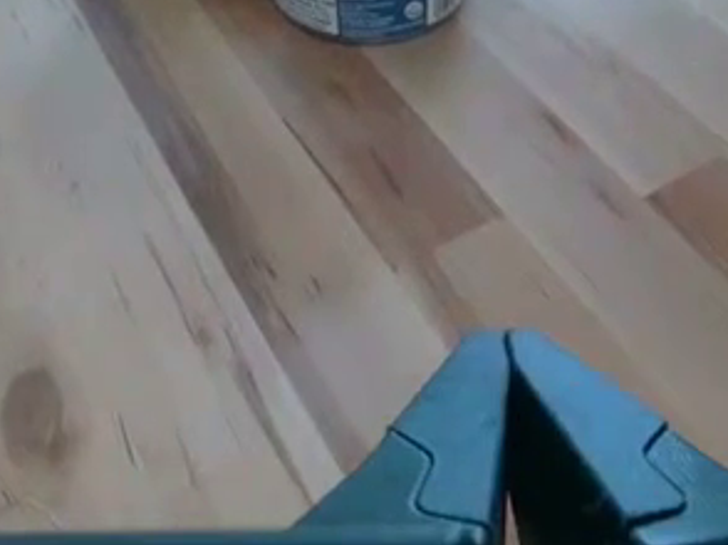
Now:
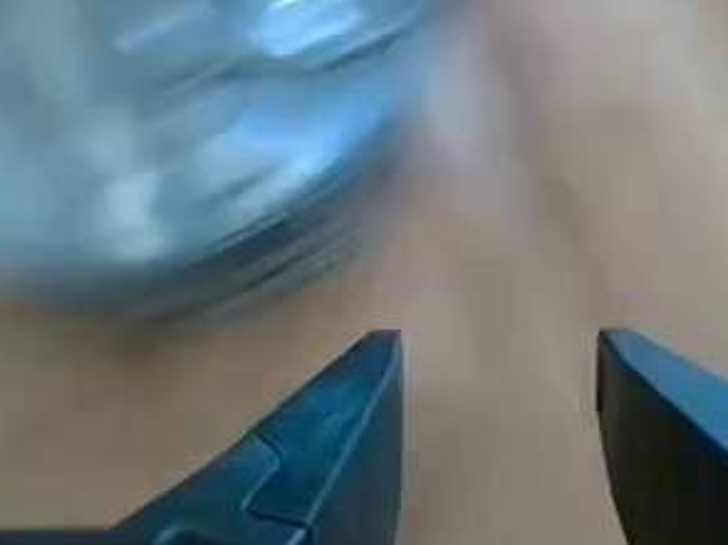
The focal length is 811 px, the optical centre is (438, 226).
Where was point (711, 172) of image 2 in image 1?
[386, 300]
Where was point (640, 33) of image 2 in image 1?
[341, 238]
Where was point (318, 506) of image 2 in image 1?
on the gripper
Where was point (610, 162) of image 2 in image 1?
[329, 306]
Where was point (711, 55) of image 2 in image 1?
[382, 242]
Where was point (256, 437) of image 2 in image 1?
on the gripper
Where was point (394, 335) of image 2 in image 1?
on the gripper
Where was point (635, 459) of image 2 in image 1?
on the gripper
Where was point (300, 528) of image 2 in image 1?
on the gripper
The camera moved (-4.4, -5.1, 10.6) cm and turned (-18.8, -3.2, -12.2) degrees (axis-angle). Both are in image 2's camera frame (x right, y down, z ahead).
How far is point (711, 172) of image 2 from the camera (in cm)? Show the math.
Match in image 1: (386, 300)
Lens distortion: small
With the camera's turn undone = (386, 300) rotated by (18.8, 3.2, 12.2) degrees = (445, 24)
Shift in x = 445 - 711 = -266 px
Pixels from centre = 445 - 438 = 7 px
Depth = (focal length * move right - pixels from centre * move ahead) / shift = (811 * (-4.4) - 7 * 10.6) / (-266) = (-3568.4 - 74.2) / (-266) = -3642.6 / (-266) = 13.7 cm
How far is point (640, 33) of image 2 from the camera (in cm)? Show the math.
Match in image 1: (341, 238)
Lens distortion: small
With the camera's turn undone = (341, 238) rotated by (18.8, 3.2, 12.2) degrees = (412, -52)
Shift in x = 412 - 640 = -228 px
Pixels from centre = 412 - 438 = -26 px
Depth = (focal length * move right - pixels from centre * move ahead) / shift = (811 * (-4.4) - (-26) * 10.6) / (-228) = (-3568.4 - (-275.6)) / (-228) = -3292.8 / (-228) = 14.4 cm
